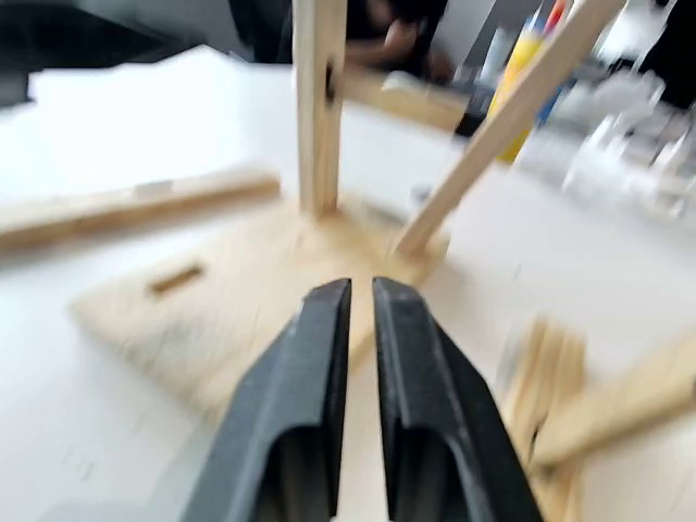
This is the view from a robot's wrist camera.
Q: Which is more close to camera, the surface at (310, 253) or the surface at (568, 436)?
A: The surface at (568, 436)
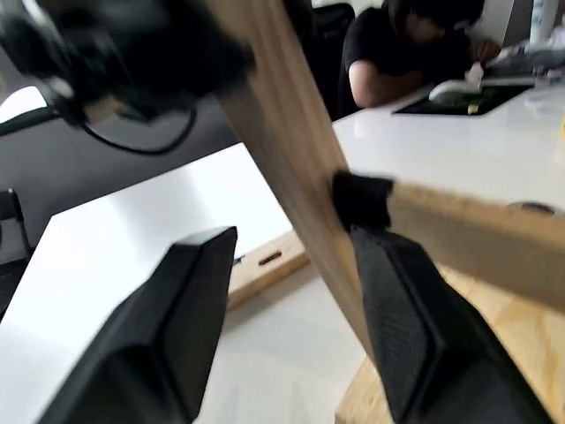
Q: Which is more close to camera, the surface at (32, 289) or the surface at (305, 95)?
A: The surface at (305, 95)
